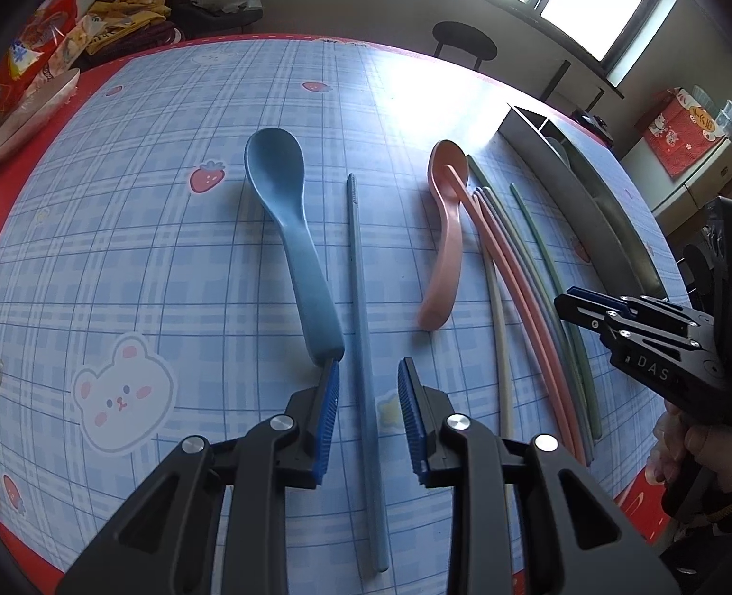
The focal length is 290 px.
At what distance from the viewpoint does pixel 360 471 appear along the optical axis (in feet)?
0.372

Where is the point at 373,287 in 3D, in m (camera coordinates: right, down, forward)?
(0.004, -0.005, 0.154)

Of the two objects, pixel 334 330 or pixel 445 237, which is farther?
pixel 445 237

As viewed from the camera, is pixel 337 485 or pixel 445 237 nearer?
pixel 337 485

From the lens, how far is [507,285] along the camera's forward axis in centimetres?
17.0

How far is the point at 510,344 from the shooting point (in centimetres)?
16.0

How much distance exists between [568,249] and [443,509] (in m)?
0.236

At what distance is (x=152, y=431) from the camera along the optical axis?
9.6cm

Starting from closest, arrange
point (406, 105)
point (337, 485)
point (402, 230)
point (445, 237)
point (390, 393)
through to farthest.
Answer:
point (337, 485), point (390, 393), point (445, 237), point (402, 230), point (406, 105)

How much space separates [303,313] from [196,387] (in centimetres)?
6.1

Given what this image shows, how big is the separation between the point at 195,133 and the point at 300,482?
0.236m

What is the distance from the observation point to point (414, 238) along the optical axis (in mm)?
174

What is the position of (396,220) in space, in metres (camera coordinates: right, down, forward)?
(0.019, -0.048, 0.177)

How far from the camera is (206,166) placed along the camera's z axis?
0.530 ft

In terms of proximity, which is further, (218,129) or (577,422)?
(218,129)

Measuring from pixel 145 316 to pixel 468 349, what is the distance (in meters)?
0.171

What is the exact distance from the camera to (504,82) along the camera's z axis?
989 millimetres

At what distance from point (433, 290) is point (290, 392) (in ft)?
0.273

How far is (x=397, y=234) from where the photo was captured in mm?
172

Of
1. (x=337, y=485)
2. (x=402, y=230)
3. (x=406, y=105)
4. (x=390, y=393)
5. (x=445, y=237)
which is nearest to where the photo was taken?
(x=337, y=485)

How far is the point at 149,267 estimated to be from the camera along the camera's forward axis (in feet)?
0.413

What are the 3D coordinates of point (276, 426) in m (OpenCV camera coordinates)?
(-0.025, 0.036, 0.073)

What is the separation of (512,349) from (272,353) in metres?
0.135
